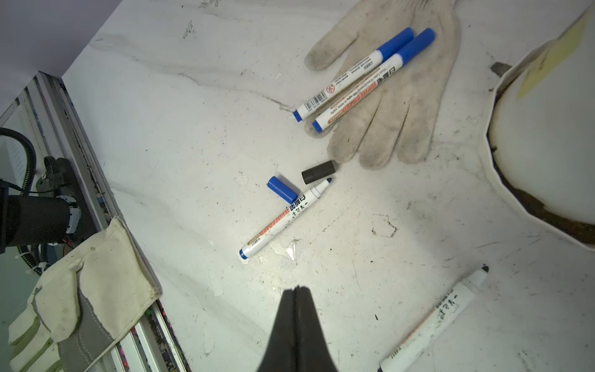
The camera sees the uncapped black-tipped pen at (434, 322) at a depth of 18cm.
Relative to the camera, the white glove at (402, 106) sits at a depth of 21cm.
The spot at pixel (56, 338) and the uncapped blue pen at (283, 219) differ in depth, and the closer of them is the uncapped blue pen at (283, 219).
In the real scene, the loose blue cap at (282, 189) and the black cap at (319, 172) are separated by 4cm, point to point.
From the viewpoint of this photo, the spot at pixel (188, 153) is 28cm away.
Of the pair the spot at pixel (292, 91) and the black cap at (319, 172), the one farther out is the spot at pixel (292, 91).
